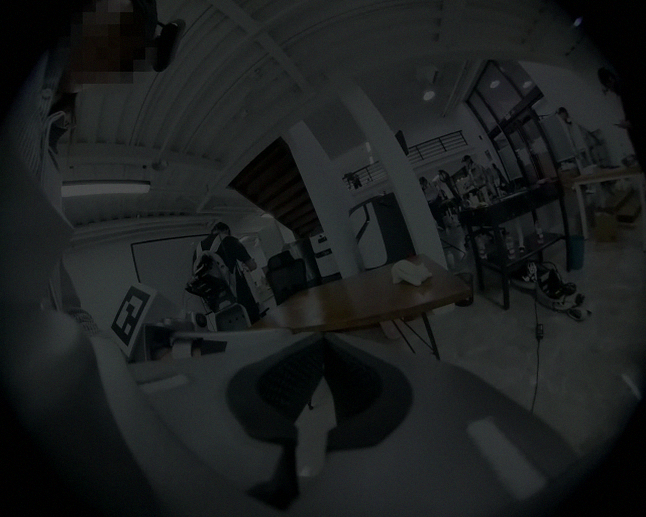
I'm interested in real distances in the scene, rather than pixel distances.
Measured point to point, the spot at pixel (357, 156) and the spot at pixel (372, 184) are 177 cm apart.
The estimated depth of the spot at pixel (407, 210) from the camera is 117 cm.
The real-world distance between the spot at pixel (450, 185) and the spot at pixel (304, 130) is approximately 259 cm.
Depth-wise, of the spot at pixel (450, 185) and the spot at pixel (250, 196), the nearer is the spot at pixel (450, 185).
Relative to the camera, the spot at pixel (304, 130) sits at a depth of 230 cm.
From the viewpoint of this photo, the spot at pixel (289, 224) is 355 cm away.
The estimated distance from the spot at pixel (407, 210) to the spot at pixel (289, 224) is 286 cm.
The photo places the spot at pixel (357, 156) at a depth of 613 cm.
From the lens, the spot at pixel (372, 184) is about 572 cm away.
